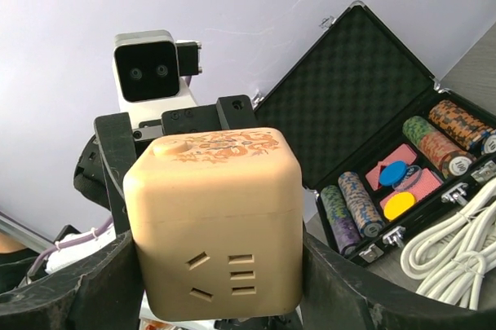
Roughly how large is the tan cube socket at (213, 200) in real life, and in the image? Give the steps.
Actual size ≈ 6.9 cm
Endpoints: (208, 132), (222, 318)
Size in the image = √((222 − 208)² + (318 − 132)²) = 187 px
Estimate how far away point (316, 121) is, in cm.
67.5
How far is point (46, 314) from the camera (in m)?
0.069
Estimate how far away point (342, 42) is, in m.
0.613
